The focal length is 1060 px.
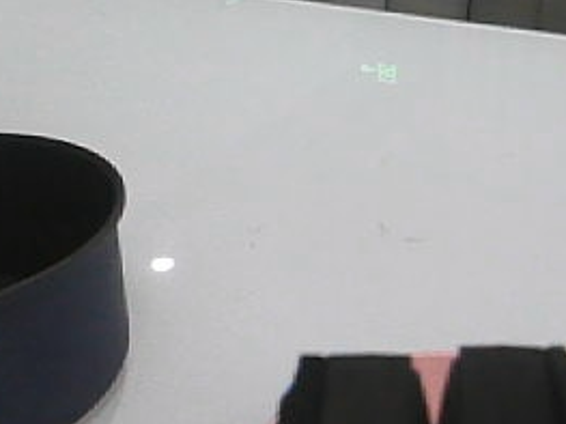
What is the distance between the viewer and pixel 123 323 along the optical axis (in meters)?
0.515

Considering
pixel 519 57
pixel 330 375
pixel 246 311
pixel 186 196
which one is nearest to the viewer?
pixel 330 375

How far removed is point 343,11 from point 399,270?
47.5cm

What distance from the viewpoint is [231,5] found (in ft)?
3.397

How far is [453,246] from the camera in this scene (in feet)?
1.985

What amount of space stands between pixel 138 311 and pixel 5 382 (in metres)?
0.126

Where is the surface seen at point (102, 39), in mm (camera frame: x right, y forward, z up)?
(-157, 949, 152)

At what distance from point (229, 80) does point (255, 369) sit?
386 mm

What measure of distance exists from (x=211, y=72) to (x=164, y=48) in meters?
0.077

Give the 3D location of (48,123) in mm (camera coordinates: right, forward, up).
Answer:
(-168, 790, 64)

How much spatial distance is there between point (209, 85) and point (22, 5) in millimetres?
291

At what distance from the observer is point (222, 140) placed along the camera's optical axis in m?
0.750

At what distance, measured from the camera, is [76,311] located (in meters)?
0.454

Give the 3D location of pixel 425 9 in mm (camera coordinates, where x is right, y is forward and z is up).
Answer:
(199, 1470, 285)

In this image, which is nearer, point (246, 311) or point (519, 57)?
point (246, 311)

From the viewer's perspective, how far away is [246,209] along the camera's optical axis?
2.154 ft

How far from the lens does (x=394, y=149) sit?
726 mm

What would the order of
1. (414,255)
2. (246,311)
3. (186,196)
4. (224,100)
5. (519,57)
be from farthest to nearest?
(519,57)
(224,100)
(186,196)
(414,255)
(246,311)

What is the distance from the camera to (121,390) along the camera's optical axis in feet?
1.655

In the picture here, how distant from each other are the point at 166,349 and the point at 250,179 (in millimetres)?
189

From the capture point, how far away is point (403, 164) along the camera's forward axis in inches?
27.77

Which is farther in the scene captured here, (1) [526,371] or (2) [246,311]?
(2) [246,311]

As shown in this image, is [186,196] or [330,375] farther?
[186,196]
